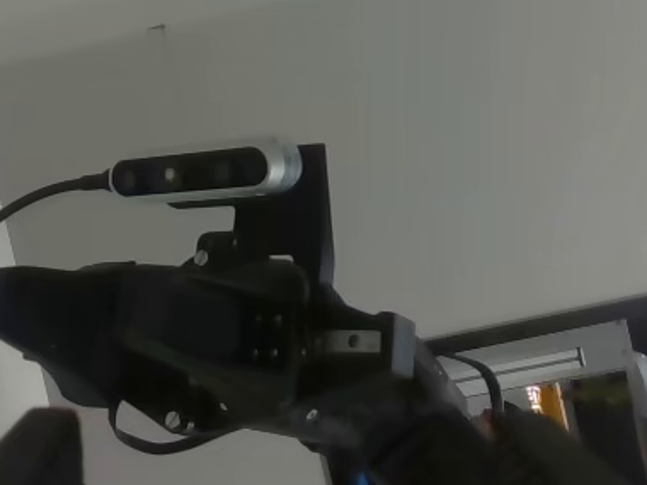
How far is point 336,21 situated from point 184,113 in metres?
0.159

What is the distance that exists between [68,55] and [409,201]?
13.10 inches

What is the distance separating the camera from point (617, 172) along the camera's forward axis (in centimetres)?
95.2

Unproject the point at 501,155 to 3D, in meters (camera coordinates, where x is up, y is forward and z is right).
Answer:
(0.079, 0.946, 0.160)

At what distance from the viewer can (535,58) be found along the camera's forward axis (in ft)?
3.073

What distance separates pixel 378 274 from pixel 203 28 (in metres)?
0.272

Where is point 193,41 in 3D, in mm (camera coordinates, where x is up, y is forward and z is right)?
(179, 911, -116)

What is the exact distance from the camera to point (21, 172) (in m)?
0.900

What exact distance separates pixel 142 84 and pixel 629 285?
0.472 meters

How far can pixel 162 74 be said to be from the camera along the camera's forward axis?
35.85 inches

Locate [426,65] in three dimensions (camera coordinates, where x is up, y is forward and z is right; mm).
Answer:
(159, 931, 93)

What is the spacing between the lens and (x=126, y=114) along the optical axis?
910 millimetres

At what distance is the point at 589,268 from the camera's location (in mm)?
957

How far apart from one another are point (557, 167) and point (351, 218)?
19.1 centimetres

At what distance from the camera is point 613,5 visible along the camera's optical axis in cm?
93.2

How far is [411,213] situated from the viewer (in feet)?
3.097

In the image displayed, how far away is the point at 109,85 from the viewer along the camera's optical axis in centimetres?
90.6

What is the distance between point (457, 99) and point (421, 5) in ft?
0.295
